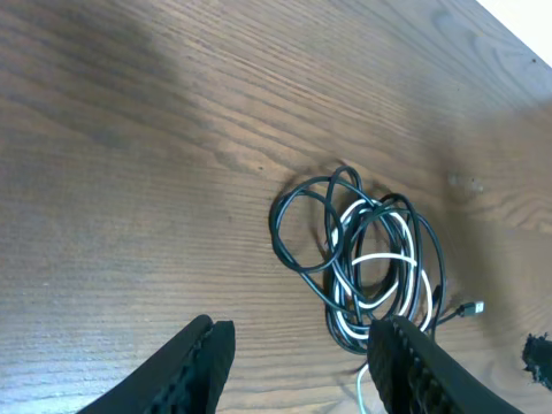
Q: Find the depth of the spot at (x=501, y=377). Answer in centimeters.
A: 46.6 centimeters
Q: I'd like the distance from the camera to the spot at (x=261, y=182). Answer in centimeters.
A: 29.4 centimeters
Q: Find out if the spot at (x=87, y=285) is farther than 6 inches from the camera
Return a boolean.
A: true
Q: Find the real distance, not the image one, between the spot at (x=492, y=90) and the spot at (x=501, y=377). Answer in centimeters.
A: 41.6 centimeters
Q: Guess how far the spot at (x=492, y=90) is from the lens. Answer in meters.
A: 0.552 meters
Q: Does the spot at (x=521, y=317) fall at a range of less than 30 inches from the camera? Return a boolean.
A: true
